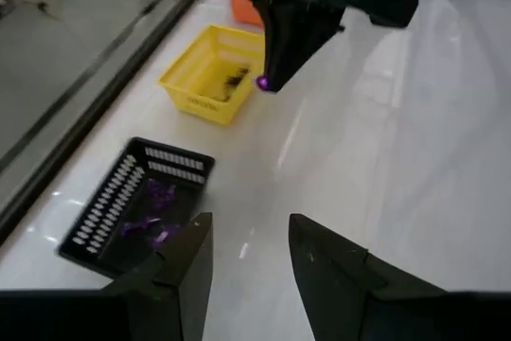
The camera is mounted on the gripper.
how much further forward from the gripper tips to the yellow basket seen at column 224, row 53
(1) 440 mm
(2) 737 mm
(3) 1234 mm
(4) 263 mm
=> 1
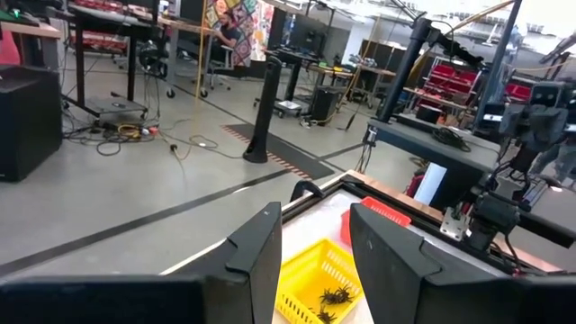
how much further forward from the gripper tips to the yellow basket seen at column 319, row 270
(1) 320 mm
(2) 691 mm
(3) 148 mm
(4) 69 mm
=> 1
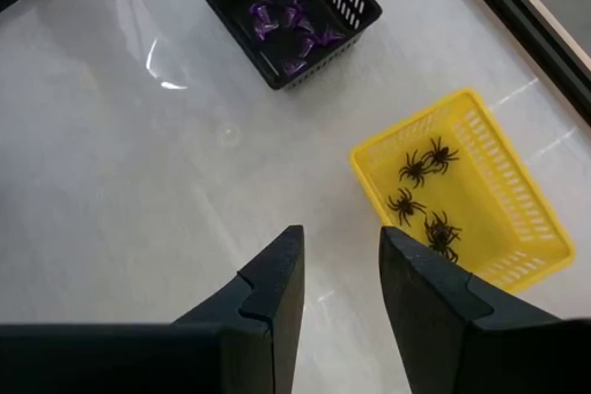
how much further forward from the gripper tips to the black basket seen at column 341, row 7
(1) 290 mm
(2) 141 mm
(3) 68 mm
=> 1
